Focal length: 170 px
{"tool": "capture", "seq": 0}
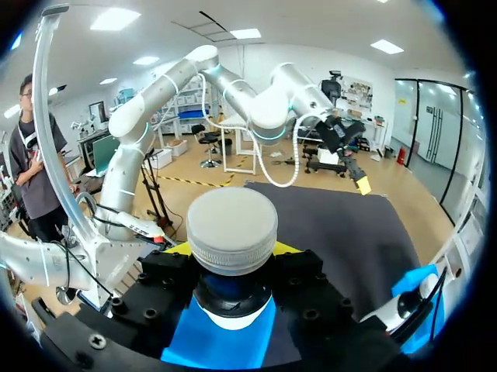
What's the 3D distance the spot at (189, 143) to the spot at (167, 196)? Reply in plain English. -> Best guess: 2.01 meters.
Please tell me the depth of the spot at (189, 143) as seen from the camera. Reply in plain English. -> That's 3.58 meters.
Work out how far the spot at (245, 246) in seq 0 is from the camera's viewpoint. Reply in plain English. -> Around 0.06 meters.
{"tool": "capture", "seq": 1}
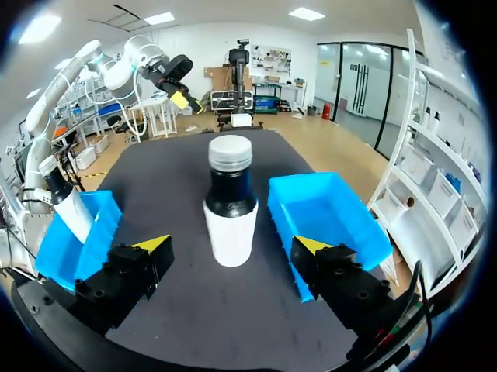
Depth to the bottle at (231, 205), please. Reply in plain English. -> The depth is 0.17 meters.
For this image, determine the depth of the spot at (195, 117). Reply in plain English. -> Estimated at 3.39 meters.
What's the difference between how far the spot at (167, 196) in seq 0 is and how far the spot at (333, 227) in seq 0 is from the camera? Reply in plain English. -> That's about 1.44 meters.
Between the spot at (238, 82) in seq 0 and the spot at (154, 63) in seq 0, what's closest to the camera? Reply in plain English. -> That's the spot at (238, 82) in seq 0.
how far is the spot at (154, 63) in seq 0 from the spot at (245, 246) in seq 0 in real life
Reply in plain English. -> Straight line: 5.56 meters.
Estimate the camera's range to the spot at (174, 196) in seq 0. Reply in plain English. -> It's 1.85 meters away.
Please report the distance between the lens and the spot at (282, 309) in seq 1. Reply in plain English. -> It's about 0.18 meters away.
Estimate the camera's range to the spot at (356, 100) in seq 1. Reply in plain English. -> Approximately 2.79 meters.
